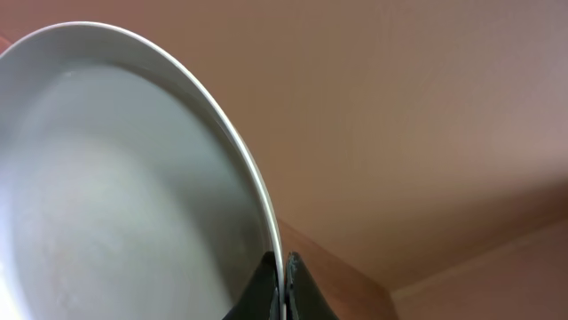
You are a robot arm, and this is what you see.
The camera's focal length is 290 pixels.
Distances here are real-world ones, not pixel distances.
The vector from the spot at (312, 120) to the spot at (89, 210) has a length of 433mm.
The vector from the spot at (358, 65) to the spot at (567, 185) has a length of 593mm.
The vector from the spot at (322, 32) to the spot at (467, 14) has a length of 210mm.
As far as I can tell, the spot at (312, 120) is 526mm from the camera.
The spot at (89, 210) has a depth from the camera of 128mm.
Between the spot at (322, 32) and the spot at (567, 185), the one that lies farther from the camera is the spot at (567, 185).
The z-distance from the camera to the spot at (467, 14) is 414mm.
